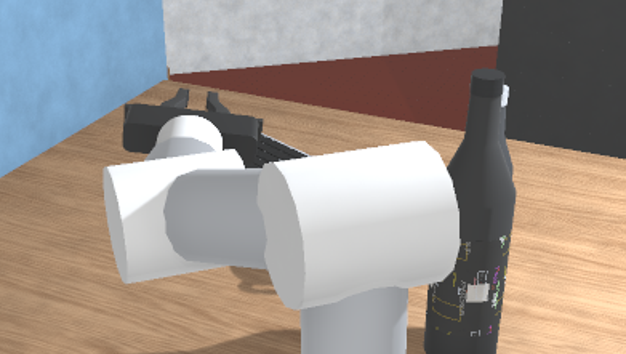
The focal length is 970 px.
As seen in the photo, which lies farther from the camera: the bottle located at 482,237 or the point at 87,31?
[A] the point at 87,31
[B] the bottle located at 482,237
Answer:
[A]
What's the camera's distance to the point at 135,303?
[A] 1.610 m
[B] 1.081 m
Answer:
[B]
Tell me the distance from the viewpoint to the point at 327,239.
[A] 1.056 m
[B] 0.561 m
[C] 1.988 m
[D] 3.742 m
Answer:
[B]
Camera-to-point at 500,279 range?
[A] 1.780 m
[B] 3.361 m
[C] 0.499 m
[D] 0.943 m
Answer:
[D]
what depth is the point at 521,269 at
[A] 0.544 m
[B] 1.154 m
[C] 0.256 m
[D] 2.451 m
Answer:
[B]
